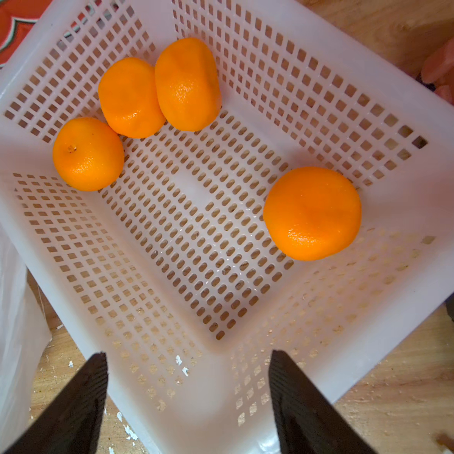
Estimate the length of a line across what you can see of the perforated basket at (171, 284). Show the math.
Actual span ≈ 27.4 cm
Edge pixels: (63, 323), (361, 46)
Apparent span = √((361 - 63)² + (323 - 46)²) = 407 px
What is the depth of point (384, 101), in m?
0.162
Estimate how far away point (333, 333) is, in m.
0.157
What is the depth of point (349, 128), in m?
0.197
